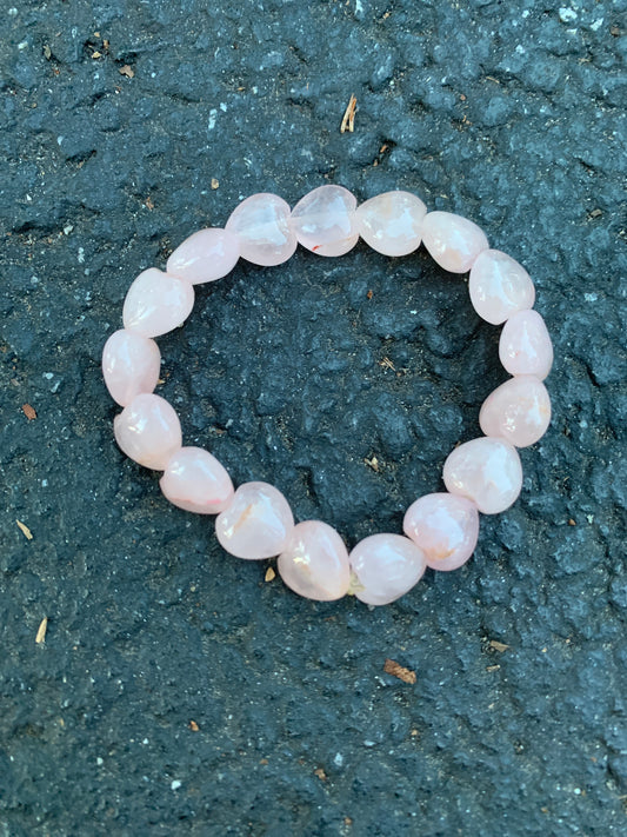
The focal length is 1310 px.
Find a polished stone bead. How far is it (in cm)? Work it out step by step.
Pixel: (485, 473)
Edges: (448, 454), (519, 491)
Size in pixels = √((519 - 448)² + (491 - 454)²) = 80 px
True size ≈ 1.3 cm
Depth = focal length × true size / size in pixels = 1310 × 1.3 / 80 = 21.3 cm
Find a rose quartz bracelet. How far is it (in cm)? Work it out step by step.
Pixel: (265, 504)
Edges: (124, 324), (537, 440)
Size in pixels = √((537 - 124)² + (440 - 324)²) = 429 px
True size ≈ 7.0 cm
Depth = focal length × true size / size in pixels = 1310 × 7.0 / 429 = 21.4 cm
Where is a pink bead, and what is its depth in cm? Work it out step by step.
Pixel: (255, 522)
Edges: (229, 552), (280, 492)
Size in pixels = √((280 - 229)² + (552 - 492)²) = 79 px
True size ≈ 1.3 cm
Depth = focal length × true size / size in pixels = 1310 × 1.3 / 79 = 21.6 cm
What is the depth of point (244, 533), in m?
0.21
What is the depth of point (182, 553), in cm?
21.6
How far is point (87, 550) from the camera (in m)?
0.22
